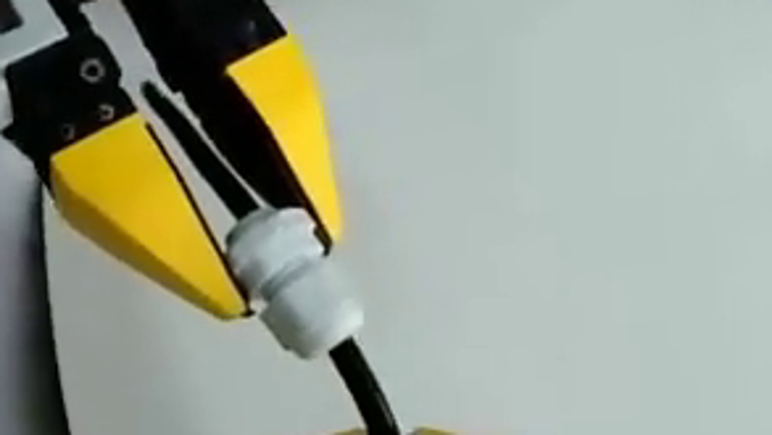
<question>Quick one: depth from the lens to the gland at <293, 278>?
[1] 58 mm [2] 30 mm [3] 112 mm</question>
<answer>3</answer>
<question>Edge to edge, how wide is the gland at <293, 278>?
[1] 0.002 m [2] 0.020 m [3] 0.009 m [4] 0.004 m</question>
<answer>2</answer>
